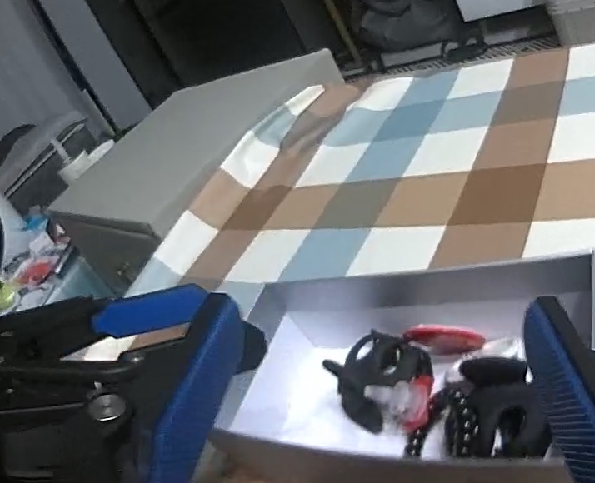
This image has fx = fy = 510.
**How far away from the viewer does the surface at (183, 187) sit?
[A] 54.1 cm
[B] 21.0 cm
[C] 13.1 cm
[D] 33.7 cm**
[A]

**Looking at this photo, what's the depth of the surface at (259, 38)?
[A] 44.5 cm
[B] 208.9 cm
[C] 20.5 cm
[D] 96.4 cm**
[B]

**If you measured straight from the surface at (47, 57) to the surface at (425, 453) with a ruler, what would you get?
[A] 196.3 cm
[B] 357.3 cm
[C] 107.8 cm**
[B]

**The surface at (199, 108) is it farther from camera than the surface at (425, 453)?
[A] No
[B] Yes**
[B]

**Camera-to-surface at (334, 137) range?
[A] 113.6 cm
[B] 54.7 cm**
[B]

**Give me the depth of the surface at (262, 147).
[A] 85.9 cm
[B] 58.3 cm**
[B]

